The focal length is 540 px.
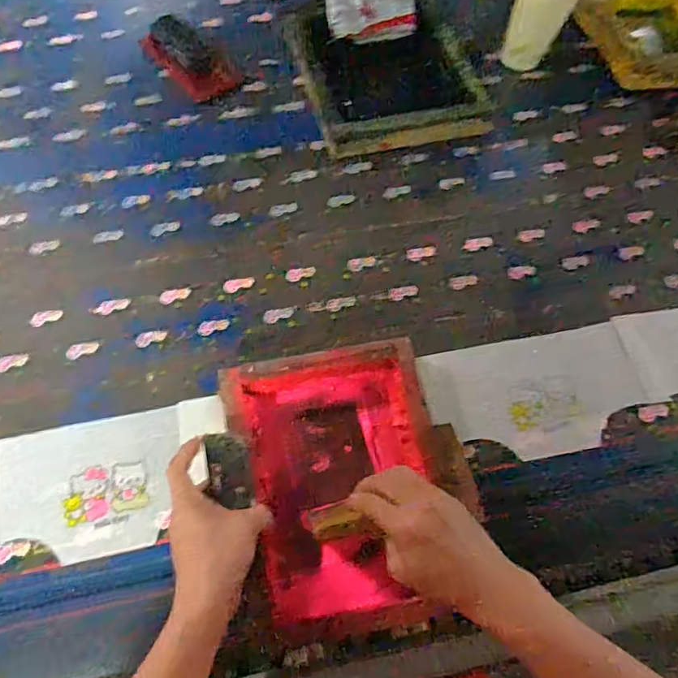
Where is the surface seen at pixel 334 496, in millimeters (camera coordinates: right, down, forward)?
(-5, 159, 535)

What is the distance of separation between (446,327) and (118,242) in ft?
1.359

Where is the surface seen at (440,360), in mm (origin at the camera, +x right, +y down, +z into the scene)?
(113, 26, 616)

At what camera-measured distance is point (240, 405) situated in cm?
53.3

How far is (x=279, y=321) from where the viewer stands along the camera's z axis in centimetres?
63.1

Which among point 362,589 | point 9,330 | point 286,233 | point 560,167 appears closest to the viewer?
point 362,589

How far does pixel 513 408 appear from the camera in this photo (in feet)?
1.996

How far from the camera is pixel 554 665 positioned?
399 millimetres

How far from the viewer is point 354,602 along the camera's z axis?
49.3 centimetres

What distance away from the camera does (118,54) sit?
2.665 ft

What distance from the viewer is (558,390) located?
61.4 centimetres

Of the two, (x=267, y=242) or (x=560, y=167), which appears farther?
(x=560, y=167)

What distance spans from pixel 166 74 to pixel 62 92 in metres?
0.153

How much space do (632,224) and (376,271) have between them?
34.5 centimetres

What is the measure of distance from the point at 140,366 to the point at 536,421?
44.1cm

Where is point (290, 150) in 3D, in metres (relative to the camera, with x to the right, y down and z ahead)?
(-0.069, -0.259, 0.750)

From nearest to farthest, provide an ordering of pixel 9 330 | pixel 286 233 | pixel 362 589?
pixel 362 589, pixel 9 330, pixel 286 233

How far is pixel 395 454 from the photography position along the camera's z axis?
1.810 feet

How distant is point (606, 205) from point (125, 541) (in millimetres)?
708

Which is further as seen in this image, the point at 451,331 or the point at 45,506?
the point at 451,331

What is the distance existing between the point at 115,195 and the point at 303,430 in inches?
15.63

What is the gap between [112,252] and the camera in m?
0.649
